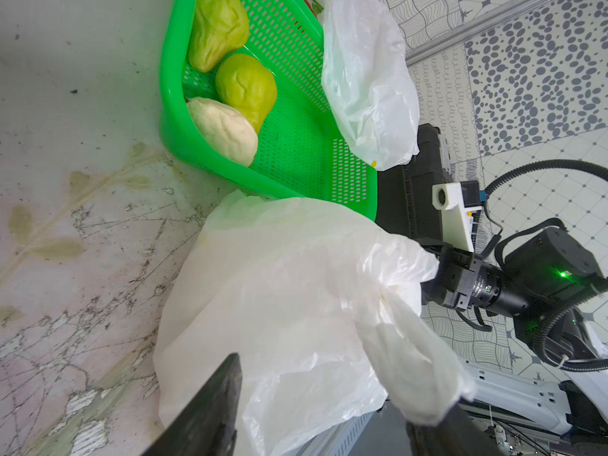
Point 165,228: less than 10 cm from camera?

No.

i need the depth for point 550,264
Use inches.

10.3 in.

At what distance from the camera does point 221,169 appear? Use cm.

22.4 cm.

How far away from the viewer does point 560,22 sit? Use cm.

57.0 cm.

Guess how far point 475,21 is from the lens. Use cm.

66.2 cm.

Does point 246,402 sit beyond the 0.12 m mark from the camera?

Yes.

